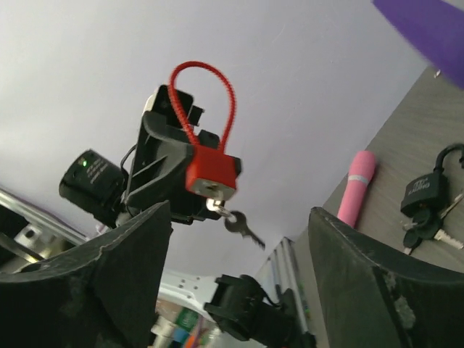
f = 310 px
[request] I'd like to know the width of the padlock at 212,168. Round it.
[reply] I'd say 3 centimetres.
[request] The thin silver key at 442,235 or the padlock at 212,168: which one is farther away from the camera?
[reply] My answer is the thin silver key.
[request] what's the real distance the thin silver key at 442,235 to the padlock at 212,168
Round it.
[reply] I get 30 centimetres.
